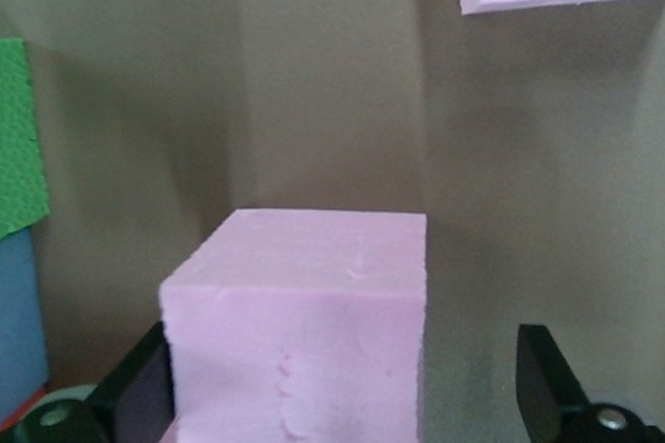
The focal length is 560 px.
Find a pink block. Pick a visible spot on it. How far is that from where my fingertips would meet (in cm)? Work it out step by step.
Where the fingertips would meet: pixel (351, 355), depth ≈ 16.4 cm
Pink block: pixel (293, 314), depth ≈ 12.7 cm
Forward = object depth − fingertip depth = 12.7 − 16.4 = -3.7 cm
Right of the fingertips ≈ -1.1 cm
Down from the fingertips ≈ -2.4 cm
Distance = √(forward² + right² + down²) = √((-3.7)² + (-1.1)² + (-2.4)²) = 4.5 cm
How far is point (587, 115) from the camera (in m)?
0.174
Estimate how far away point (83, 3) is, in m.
0.176
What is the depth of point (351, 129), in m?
0.177
